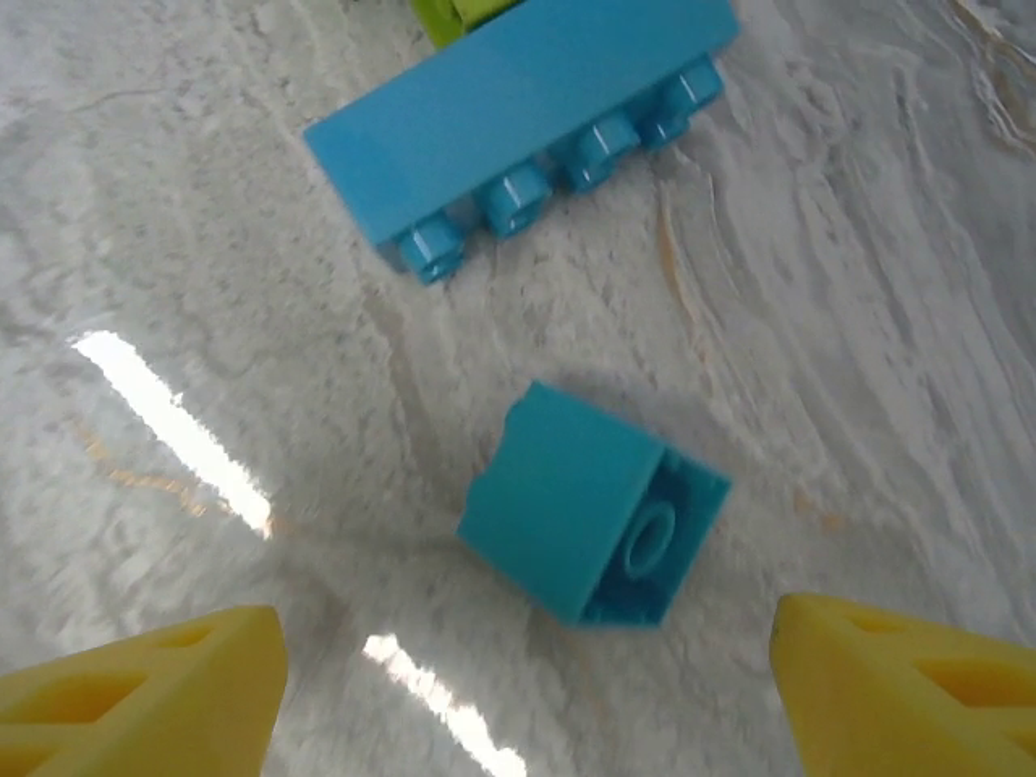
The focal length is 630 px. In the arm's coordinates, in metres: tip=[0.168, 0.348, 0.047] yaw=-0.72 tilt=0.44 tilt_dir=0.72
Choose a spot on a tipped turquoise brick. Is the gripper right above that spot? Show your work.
Tipped turquoise brick: at (567, 494)
Going straight down, the gripper lands at: (526, 620)
Offset right in the picture: about 0.008 m
Offset up in the picture: about 0.019 m
Picture right, in the arm's axes = (cos(yaw), sin(yaw)) = (cos(-0.72), sin(-0.72)) = (0.752, -0.659)
Picture up, in the arm's axes = (-sin(yaw), cos(yaw)) = (0.659, 0.752)
Move = offset right * picture right + offset up * picture up = 0.008 * (0.752, -0.659) + 0.019 * (0.659, 0.752) = (0.019, 0.009) m
New position = tip + move = (0.168, 0.348) + (0.019, 0.009) = (0.187, 0.357) m
Distance to move = sqrt(0.019^2 + 0.009^2) = 0.021 m
Lined up (within 0.02 m)? 0.021 >= 0.02, so no
